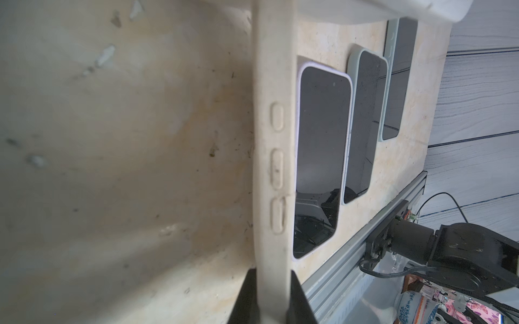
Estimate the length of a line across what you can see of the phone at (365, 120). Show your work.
Actual size: about 15.2 cm
Opposite edges: (362, 194), (368, 50)
Size in the image = sqrt((368 - 362)^2 + (194 - 50)^2) = 144 px
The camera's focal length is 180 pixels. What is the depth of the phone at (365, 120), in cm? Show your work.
Depth = focal length * actual size / size in the image = 180 * 15.2 / 144 = 19.0 cm
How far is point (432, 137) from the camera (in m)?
0.50
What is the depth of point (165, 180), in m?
0.09
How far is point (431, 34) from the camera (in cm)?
31.2
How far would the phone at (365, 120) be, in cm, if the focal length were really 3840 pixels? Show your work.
Depth = focal length * actual size / size in the image = 3840 * 15.2 / 144 = 405.3 cm
